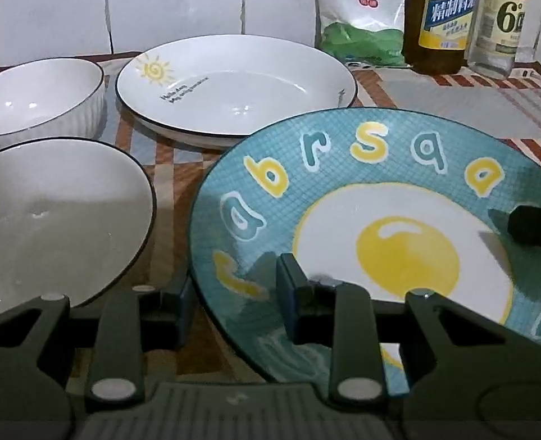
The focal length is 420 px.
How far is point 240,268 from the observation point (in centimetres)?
16.7

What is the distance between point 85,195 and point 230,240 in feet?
0.29

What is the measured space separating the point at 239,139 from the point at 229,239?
119 millimetres

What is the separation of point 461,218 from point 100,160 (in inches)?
7.59

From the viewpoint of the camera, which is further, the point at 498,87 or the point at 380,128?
the point at 498,87

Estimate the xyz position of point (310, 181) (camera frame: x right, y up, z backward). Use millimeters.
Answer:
(21, 20, -218)

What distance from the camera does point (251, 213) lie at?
19.2cm

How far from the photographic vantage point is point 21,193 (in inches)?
7.76

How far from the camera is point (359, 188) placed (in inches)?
8.75

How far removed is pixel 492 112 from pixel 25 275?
43.3 centimetres

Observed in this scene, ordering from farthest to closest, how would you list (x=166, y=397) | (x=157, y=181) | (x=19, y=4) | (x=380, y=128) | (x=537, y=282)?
(x=19, y=4) → (x=157, y=181) → (x=380, y=128) → (x=537, y=282) → (x=166, y=397)

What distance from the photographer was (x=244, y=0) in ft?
1.35

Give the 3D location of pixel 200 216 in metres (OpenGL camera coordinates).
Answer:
(-0.028, 0.001, -0.167)

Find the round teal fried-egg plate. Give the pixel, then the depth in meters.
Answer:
(398, 249), 0.193 meters

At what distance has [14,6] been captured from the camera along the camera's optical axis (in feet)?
1.17

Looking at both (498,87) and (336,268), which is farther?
(498,87)

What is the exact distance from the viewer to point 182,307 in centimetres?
11.2

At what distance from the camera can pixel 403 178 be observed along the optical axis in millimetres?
228
